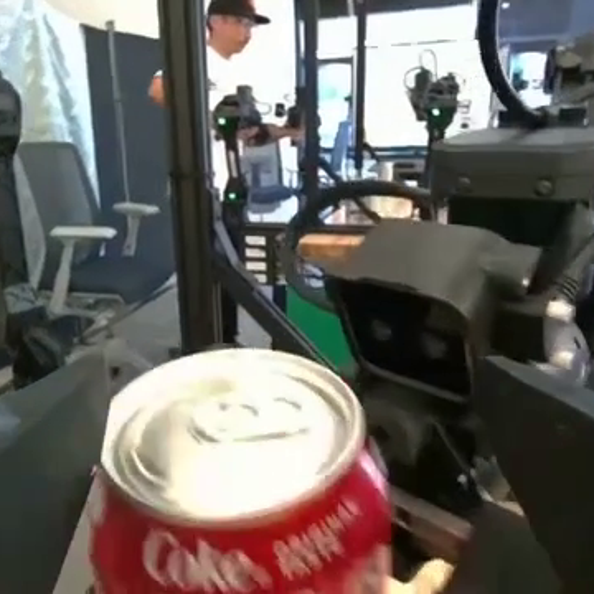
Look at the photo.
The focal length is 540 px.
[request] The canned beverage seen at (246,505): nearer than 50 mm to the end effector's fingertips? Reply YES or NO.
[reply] YES.
